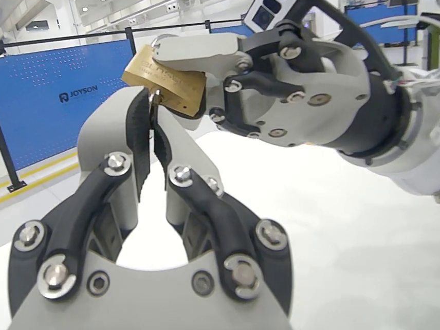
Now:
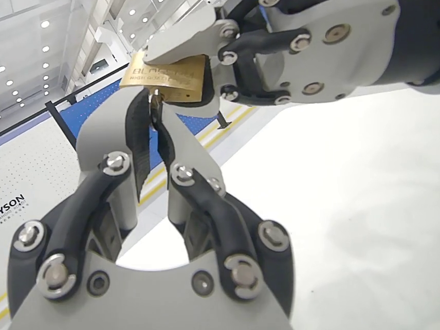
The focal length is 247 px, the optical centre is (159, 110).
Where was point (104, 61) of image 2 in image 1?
[44, 23]
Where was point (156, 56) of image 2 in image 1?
[169, 59]
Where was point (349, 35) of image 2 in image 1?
[326, 103]
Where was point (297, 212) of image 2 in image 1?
hidden
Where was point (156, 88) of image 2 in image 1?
[158, 89]
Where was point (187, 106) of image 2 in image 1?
[180, 116]
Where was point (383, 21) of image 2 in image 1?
[353, 103]
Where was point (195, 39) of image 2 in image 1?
[212, 59]
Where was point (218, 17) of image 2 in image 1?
[239, 49]
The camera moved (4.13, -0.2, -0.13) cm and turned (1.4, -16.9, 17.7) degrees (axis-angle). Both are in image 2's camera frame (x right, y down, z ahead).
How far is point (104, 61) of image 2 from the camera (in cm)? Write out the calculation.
Match in image 1: (44, 23)
Lens distortion: small
Without the rotation = (44, 23) rotated by (-1.4, 16.9, -17.7) degrees = (106, 62)
Disparity in x = 106 - 104 = 2 px, too small to triangulate
Depth by eye ≈ 747.8 cm
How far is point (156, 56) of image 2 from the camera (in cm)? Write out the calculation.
Match in image 1: (169, 59)
Lens distortion: small
Without the rotation = (169, 59) rotated by (-1.4, 16.9, -17.7) degrees = (227, 51)
Disparity in x = 227 - 156 = 71 px
Pixels from centre = 227 - 159 = 68 px
Depth = (focal length * move right - pixels from centre * move ahead) / disparity = (247 * 4.13 - 68 * (-0.13)) / 71 = (1020.11 - (-8.84)) / 71 = 1028.95 / 71 = 14.5 cm
